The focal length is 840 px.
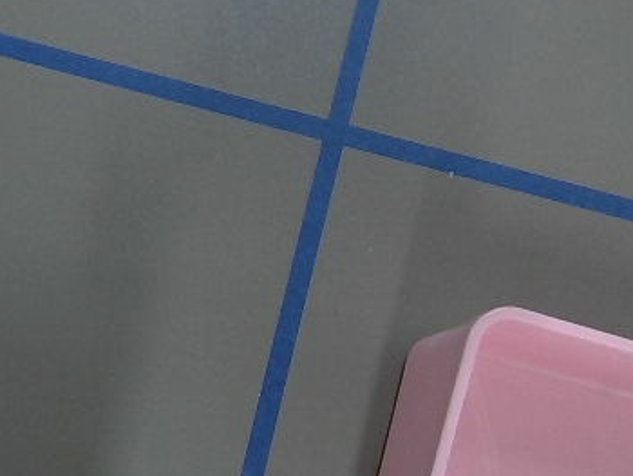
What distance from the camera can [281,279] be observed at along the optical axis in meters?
0.376

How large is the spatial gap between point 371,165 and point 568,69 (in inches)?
4.17

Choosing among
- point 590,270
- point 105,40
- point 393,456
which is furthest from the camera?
point 590,270

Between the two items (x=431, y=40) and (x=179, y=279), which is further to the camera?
(x=431, y=40)

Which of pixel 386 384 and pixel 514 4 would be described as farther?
pixel 514 4

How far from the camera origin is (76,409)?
35.6cm

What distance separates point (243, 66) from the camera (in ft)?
1.259

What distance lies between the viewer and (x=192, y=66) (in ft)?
1.247

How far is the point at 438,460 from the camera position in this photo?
0.919ft

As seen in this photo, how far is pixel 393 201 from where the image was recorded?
1.274 feet

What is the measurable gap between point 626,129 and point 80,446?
29.0cm

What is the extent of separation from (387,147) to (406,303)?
0.072 m

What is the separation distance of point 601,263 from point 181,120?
204 millimetres

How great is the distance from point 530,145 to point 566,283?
0.215 feet

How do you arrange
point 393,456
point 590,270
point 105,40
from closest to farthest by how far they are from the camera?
point 393,456, point 105,40, point 590,270

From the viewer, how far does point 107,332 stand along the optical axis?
362 millimetres

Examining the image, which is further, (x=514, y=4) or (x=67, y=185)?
(x=514, y=4)

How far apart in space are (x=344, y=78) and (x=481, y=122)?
0.067 m

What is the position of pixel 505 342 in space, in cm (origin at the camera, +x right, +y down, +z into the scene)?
(7.6, 4.2, 34.8)

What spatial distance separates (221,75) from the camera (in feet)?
1.253

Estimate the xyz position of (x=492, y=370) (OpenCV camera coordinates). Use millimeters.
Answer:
(78, 59, 384)

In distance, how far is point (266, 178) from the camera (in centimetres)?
38.0

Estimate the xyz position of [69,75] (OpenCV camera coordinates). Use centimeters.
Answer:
(-11.2, -7.4, 37.1)
